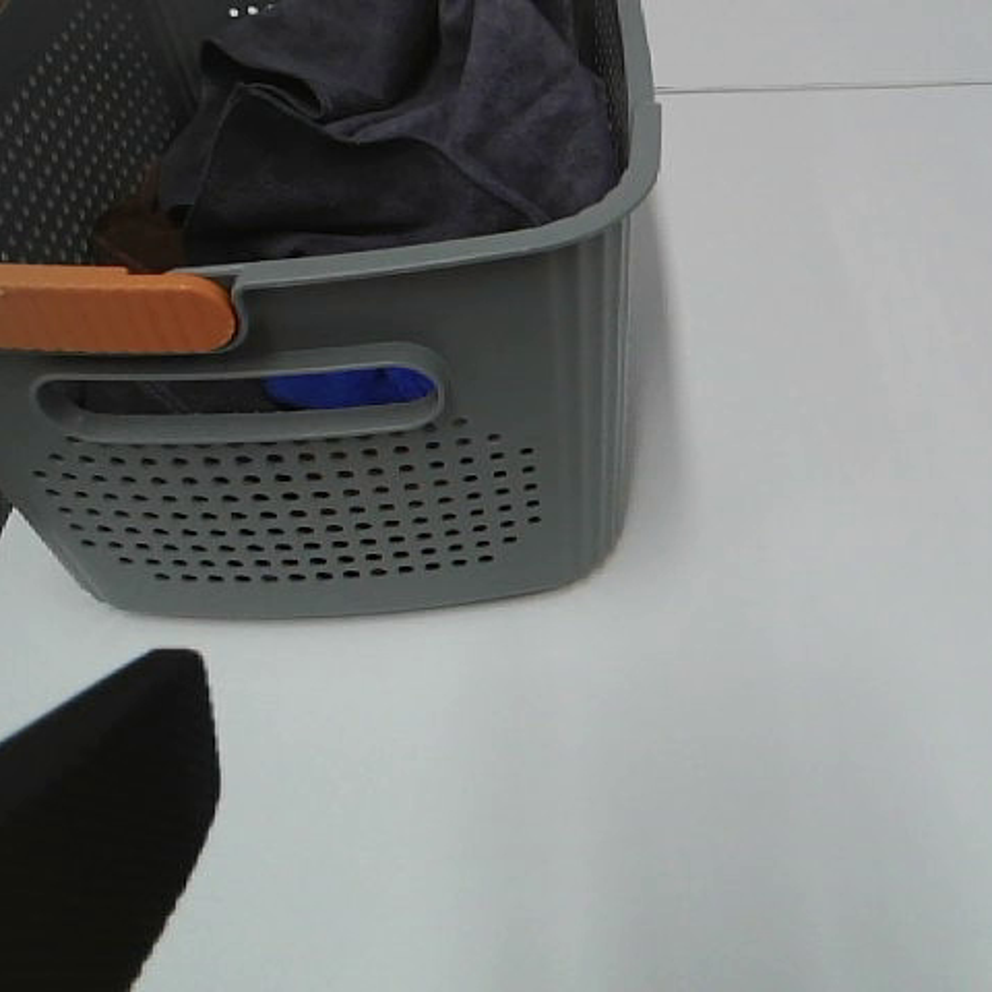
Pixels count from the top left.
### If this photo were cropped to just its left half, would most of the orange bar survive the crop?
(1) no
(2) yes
2

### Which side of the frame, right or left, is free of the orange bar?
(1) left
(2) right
2

